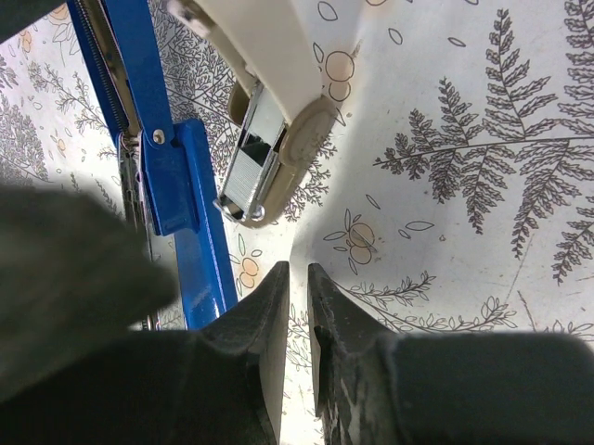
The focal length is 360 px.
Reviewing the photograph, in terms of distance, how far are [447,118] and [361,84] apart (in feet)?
0.099

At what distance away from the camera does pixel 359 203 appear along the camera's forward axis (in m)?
0.133

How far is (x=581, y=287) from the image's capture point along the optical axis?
4.04 inches

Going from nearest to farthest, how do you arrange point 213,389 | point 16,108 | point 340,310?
point 213,389, point 340,310, point 16,108

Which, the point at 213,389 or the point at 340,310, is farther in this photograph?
the point at 340,310

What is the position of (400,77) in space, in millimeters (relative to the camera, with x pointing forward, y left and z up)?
(113, -31, 47)

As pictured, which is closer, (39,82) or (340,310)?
(340,310)

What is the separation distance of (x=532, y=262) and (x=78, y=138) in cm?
24.4

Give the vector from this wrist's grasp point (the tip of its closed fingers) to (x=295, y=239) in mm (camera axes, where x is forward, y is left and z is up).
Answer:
(4, 1, 13)

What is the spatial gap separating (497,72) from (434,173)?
0.107 ft

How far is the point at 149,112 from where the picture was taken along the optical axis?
14.4cm

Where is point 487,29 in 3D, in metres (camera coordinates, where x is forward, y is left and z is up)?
(0.098, -0.051, 0.054)

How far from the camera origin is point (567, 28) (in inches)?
3.51

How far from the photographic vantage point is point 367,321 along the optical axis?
0.283 ft

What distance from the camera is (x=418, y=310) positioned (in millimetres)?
132

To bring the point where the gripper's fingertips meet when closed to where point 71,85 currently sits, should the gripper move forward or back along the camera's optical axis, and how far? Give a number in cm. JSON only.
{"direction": "forward", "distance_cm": 6.1}

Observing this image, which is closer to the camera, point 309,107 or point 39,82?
point 309,107

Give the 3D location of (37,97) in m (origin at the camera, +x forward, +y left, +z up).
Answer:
(0.235, 0.172, 0.084)

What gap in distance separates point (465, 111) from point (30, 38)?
255mm

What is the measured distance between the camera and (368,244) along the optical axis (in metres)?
0.135

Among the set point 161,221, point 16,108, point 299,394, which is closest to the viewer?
point 161,221

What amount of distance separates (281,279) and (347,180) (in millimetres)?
43

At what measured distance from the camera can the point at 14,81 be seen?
24.5cm

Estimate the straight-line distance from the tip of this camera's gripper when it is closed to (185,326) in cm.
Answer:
6.6

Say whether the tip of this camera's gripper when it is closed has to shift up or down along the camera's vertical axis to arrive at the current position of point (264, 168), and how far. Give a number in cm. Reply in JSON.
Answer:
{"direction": "up", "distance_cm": 3.8}

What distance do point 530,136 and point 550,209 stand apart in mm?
22

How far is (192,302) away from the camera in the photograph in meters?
0.175
